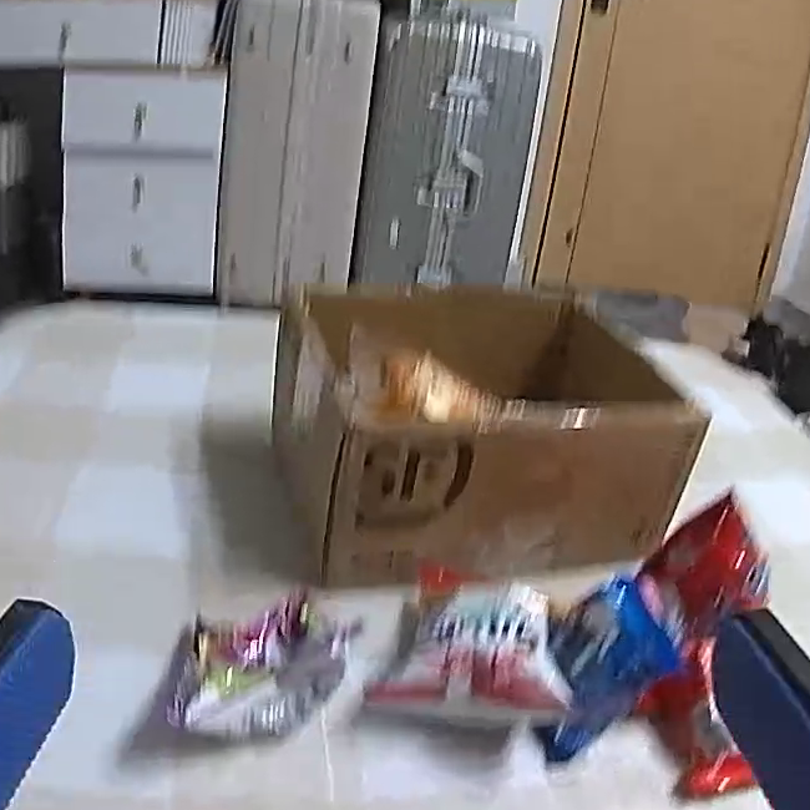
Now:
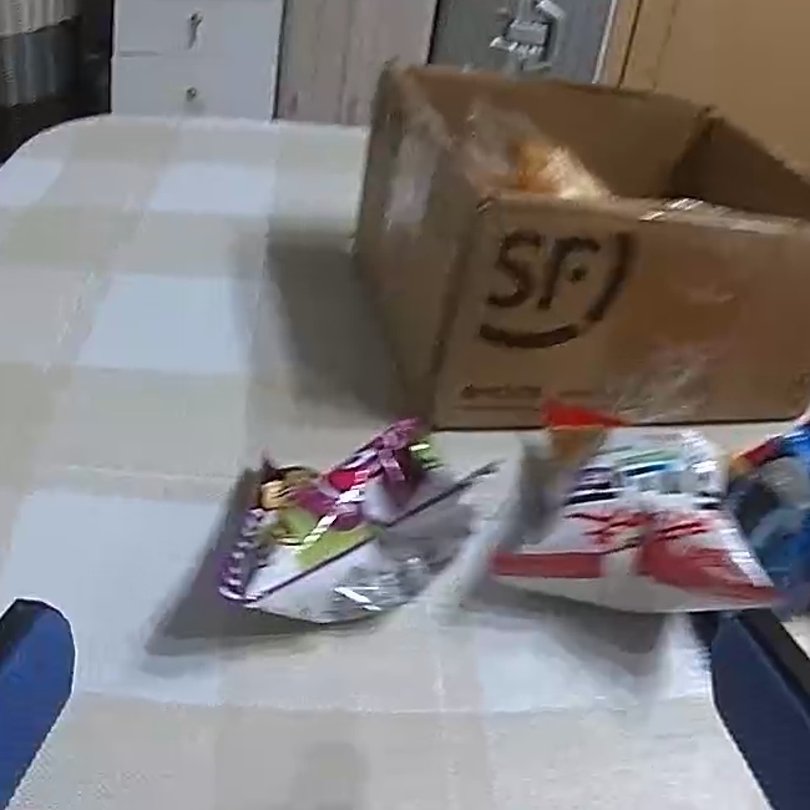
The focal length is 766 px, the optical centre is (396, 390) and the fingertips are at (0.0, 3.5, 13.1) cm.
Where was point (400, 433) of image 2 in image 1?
[292, 600]
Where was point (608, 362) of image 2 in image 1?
[466, 531]
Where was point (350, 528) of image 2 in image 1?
[256, 673]
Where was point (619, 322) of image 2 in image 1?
[470, 503]
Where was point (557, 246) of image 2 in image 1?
[411, 455]
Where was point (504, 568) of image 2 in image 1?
[375, 696]
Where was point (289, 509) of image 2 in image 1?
[214, 657]
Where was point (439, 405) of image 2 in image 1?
[331, 571]
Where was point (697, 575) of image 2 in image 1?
[517, 698]
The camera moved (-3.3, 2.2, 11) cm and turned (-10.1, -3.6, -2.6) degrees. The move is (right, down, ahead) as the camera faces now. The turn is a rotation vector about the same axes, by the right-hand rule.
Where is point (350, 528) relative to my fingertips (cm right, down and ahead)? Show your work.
Match in image 1: (256, 673)
Lens distortion: too large to triangulate
Depth ≈ 28.0 cm
Right of the camera = (x − centre x) × depth / focal length = (350 − 396) × 28.0 / 766 = -1.7 cm
Down from the camera = (y − centre y) × depth / focal length = (528 − 390) × 28.0 / 766 = 5.0 cm
From the fingertips = (right, down, depth) − fingertips = (-1.7, 5.0, 28.0) − (0.0, 3.5, 13.1) = (-1.7, 1.5, 14.9) cm
Would closing now pinch that exact spot? no
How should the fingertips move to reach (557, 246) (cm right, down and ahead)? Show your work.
Match in image 1: (411, 455)
Lens distortion: small
Corrected for the turn = (411, 455) rotated by (10.1, 3.6, 2.6) degrees = (459, 321)
Disparity in x = 459 − 557 = -98 px
Pixels from centre = 459 − 396 = 63 px
Depth = (focal length × move right − pixels from centre × move ahead) / disparity = (766 × (-3.3) − 63 × 11) / (-98) = (-2527.8 − 693) / (-98) = -3220.8 / (-98) = 32.9 cm
Right of the camera ≈ 7.1 cm
Down from the camera ≈ -6.4 cm
From the fingertips = (right, down, depth) − fingertips = (7.1, -6.4, 32.9) − (0.0, 3.5, 13.1) = (7.1, -9.9, 19.8) cm
Would closing now pinch that exact spot? no
